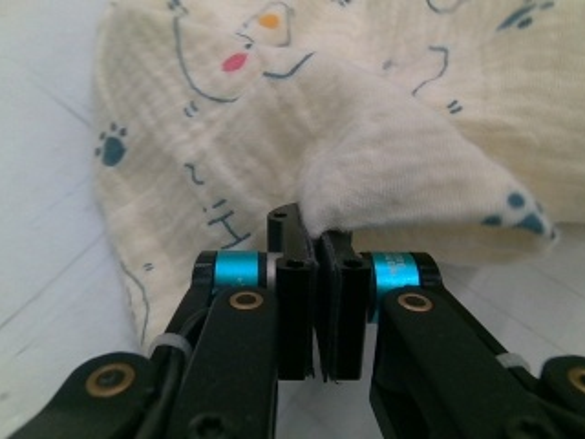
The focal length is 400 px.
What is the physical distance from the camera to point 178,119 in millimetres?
126

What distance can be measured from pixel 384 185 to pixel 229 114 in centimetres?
5.6

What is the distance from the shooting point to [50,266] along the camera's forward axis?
0.13 meters

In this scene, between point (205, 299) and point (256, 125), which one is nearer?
point (205, 299)

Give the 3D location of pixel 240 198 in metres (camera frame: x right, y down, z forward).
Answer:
(-0.015, -0.006, 0.109)

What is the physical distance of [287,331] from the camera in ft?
0.26

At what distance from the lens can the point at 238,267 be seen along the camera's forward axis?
8.0 cm

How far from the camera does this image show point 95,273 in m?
0.13

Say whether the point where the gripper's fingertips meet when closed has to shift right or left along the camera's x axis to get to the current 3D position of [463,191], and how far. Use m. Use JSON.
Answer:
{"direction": "right", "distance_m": 0.033}

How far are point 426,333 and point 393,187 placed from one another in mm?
35

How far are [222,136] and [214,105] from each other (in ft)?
0.04

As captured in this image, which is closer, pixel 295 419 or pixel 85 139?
pixel 295 419

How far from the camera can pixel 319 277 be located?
85 mm

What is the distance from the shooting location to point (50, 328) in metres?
0.12

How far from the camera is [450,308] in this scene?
7.0 cm

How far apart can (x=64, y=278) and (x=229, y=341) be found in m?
0.09

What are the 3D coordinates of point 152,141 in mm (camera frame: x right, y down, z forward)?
(-46, -26, 128)

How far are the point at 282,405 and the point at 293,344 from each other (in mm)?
39

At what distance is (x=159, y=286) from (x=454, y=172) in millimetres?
78

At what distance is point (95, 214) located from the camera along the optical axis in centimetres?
13.4

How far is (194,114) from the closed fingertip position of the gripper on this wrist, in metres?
0.05

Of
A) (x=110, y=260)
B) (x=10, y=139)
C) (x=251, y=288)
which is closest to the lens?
(x=251, y=288)

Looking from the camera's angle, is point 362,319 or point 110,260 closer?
point 362,319

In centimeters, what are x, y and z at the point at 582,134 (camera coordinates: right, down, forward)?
(6.9, -2.0, 9.9)

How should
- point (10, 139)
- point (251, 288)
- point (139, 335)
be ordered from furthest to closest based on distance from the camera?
point (10, 139) → point (139, 335) → point (251, 288)

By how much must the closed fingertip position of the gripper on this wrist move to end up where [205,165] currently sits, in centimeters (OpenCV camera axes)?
(-2.8, -2.3, 0.1)

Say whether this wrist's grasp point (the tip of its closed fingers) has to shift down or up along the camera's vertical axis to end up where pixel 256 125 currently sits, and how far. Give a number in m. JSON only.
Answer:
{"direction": "up", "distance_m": 0.035}
